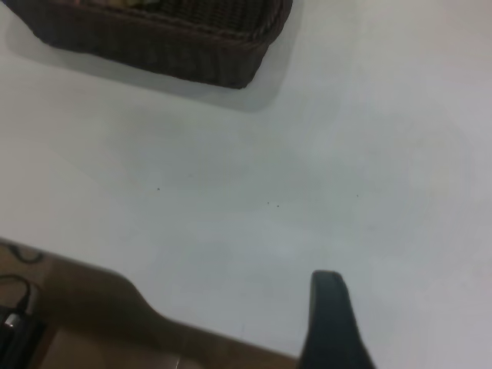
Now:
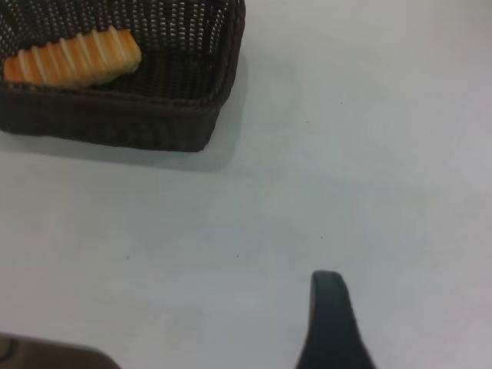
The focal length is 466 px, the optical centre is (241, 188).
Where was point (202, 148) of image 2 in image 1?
[245, 86]
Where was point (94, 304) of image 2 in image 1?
[121, 231]
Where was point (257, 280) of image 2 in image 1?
[285, 230]
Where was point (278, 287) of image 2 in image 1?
[306, 239]
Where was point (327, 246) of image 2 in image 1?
[363, 204]
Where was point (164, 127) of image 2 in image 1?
[208, 59]
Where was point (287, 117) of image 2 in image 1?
[339, 60]
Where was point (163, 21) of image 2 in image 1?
out of view
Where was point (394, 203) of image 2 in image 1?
[442, 168]
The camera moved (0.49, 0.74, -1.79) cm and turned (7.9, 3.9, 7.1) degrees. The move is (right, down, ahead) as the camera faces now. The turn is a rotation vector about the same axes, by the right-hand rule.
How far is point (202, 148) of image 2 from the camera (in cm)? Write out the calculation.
Match in image 1: (245, 86)
Lens distortion: small
With the camera's turn undone = (245, 86) rotated by (-7.9, -3.9, -7.1) degrees = (205, 154)
Parallax in y = 154 - 148 = 6 px, too small to triangulate
Depth ≈ 52.4 cm
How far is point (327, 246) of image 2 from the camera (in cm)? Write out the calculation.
Match in image 1: (363, 204)
Lens distortion: small
With the camera's turn undone = (363, 204) rotated by (-7.9, -3.9, -7.1) degrees = (336, 255)
Parallax in x = 336 - 327 = 9 px, too small to triangulate
Depth ≈ 47.6 cm
